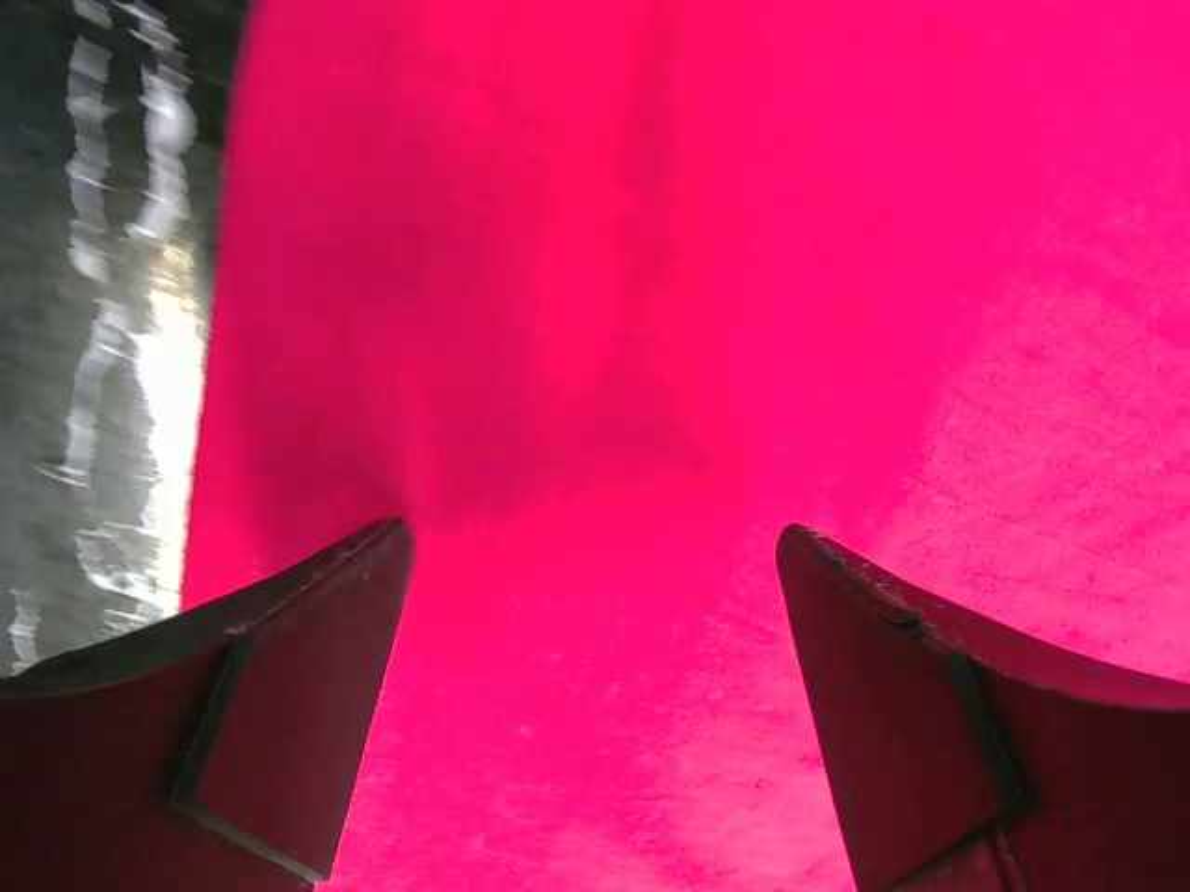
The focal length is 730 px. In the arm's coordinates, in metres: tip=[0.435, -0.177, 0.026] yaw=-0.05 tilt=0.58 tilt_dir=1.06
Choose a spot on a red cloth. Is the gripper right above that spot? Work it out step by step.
Red cloth: at (614, 288)
Spot straight below the gripper: (574, 524)
Error right in the image ~ 0.008 m
Error up in the image ~ 0.050 m
Image right, in the arm's axes = (cos(yaw), sin(yaw)) = (cos(-0.05), sin(-0.05)) = (0.999, -0.050)
Image up, in the arm's axes = (-sin(yaw), cos(yaw)) = (0.050, 0.999)
Move = error right * image right + error up * image up = 0.008 * (0.999, -0.050) + 0.050 * (0.050, 0.999) = (0.010, 0.050) m
Goal = tip + move = (0.435, -0.177) + (0.010, 0.050) = (0.445, -0.127) m
Distance to move = sqrt(0.010**2 + 0.050**2) = 0.051 m
Lined up (within 0.02 m)? 0.051 >= 0.02, so no
